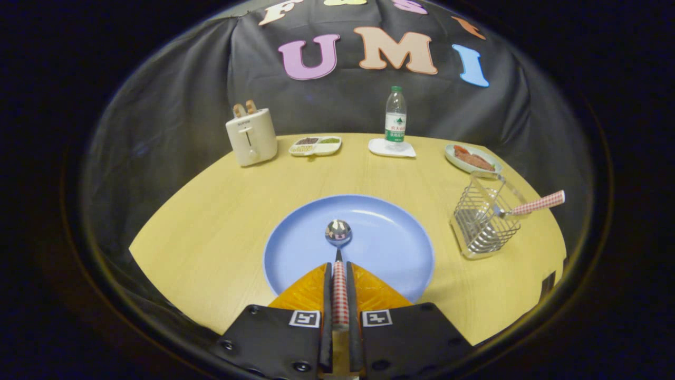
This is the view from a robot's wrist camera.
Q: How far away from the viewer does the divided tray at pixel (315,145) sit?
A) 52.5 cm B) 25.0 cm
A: A
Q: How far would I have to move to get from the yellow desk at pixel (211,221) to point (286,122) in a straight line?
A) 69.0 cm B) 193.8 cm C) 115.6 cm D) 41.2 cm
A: A
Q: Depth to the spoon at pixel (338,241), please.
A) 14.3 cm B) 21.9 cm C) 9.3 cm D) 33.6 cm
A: B
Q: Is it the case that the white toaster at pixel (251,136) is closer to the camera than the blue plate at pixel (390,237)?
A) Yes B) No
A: B
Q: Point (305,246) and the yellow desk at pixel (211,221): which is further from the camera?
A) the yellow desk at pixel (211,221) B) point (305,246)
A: A
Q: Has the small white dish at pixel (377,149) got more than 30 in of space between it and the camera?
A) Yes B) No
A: B
